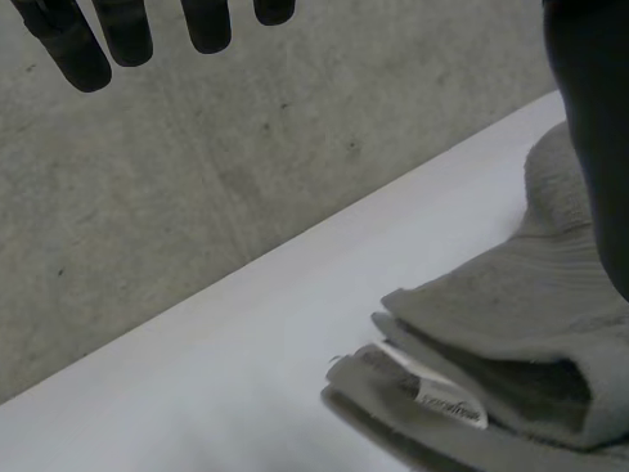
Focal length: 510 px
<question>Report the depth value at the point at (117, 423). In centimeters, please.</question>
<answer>41.7</answer>
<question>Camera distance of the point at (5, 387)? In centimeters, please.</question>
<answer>53.8</answer>
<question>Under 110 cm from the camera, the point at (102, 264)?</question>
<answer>yes</answer>
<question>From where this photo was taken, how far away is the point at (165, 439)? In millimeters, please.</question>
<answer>373</answer>
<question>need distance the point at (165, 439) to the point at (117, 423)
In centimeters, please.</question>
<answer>7.0</answer>
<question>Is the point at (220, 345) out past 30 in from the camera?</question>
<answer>no</answer>
